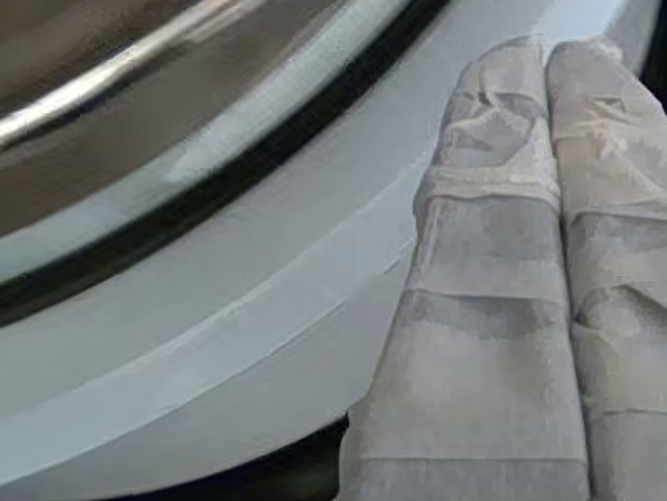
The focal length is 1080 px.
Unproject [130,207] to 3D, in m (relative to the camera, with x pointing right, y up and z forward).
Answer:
(-0.032, 0.007, 0.178)

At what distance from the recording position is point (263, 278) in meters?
0.169

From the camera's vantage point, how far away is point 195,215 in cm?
17.7

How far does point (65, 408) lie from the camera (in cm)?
17.1

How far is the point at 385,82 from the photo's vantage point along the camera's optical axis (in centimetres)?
17.2

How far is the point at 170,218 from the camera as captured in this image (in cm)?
17.8

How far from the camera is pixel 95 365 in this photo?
17.1 centimetres

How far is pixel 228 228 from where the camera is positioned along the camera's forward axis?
0.566 ft

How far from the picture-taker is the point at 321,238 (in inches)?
6.61

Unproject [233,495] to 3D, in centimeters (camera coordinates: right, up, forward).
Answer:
(-2.4, -6.0, 27.9)
